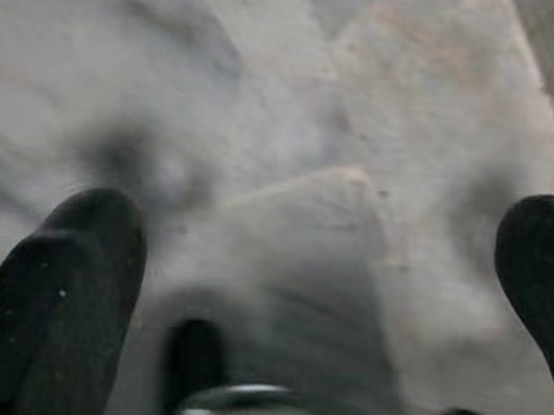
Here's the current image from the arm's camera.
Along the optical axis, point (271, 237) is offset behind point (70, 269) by 62 cm.
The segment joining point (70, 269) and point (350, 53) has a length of 72 cm.
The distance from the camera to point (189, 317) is 67 cm.
